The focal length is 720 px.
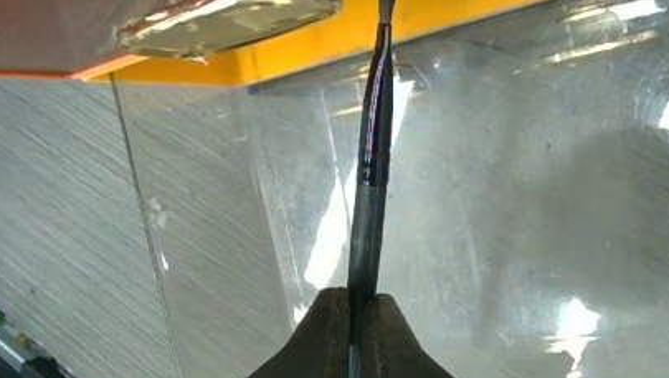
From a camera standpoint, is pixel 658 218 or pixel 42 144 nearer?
pixel 658 218

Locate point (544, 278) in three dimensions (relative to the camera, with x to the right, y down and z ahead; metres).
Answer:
(0.086, 0.037, 0.288)

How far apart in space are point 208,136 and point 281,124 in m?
0.04

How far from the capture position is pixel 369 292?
139 mm

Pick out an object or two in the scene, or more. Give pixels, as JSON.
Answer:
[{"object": "thin dark makeup pencil", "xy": [372, 129]}]

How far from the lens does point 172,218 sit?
15.07 inches

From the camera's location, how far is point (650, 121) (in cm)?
26.3

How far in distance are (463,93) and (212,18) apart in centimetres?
19.2

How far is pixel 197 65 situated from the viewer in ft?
0.77

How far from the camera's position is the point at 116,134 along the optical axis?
1.303ft

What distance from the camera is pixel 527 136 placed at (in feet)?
0.94

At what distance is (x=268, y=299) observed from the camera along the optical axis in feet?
1.17

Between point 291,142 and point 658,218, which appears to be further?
point 291,142

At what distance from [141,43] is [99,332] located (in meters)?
0.33

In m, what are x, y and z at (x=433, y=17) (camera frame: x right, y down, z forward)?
(0.031, -0.052, 0.220)

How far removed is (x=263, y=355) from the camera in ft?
1.18

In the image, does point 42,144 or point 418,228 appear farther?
point 42,144

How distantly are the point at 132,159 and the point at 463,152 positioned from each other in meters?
0.18
